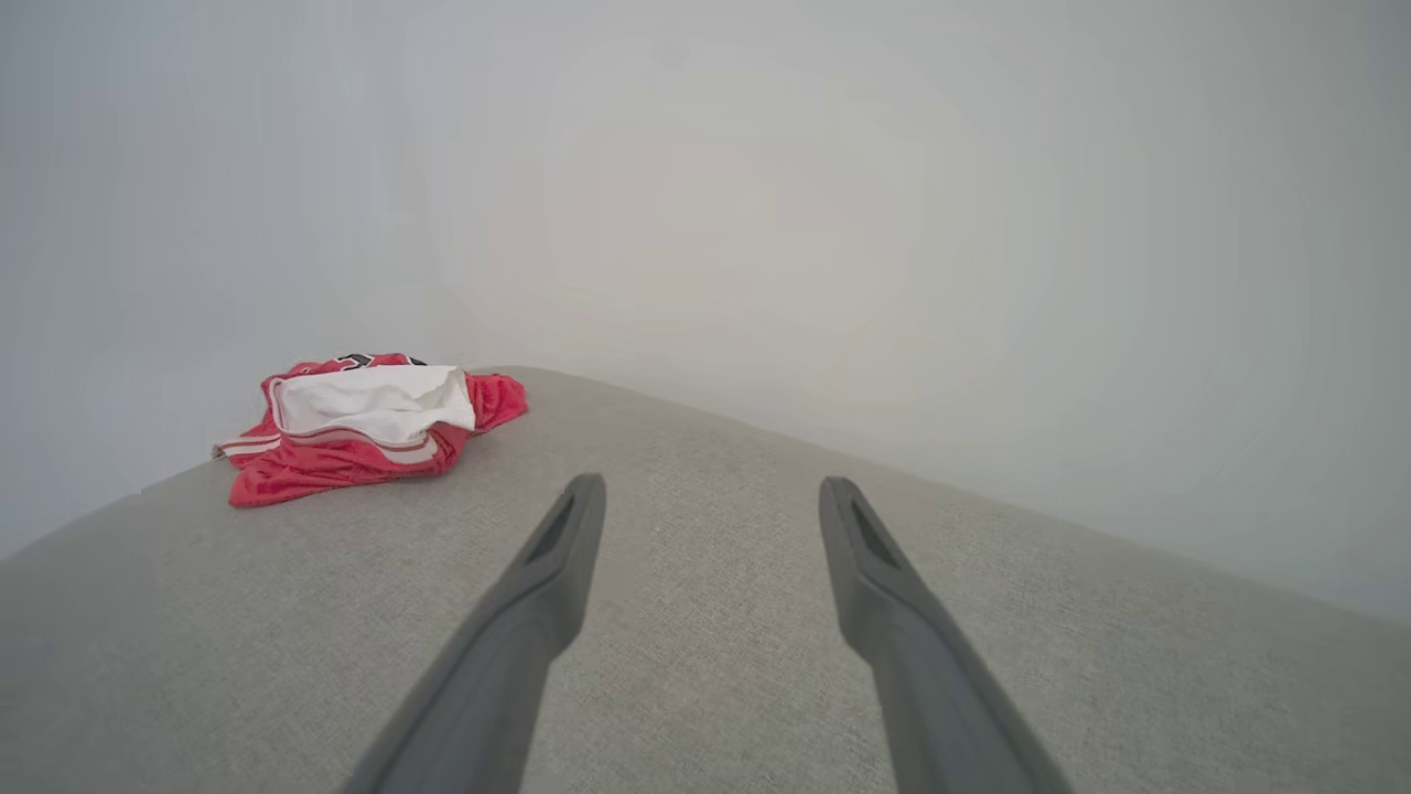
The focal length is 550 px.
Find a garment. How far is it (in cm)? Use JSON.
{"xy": [375, 417], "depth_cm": 39.6}
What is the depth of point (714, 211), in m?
0.573
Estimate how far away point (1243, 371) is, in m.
0.402
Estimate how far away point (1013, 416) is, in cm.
49.8
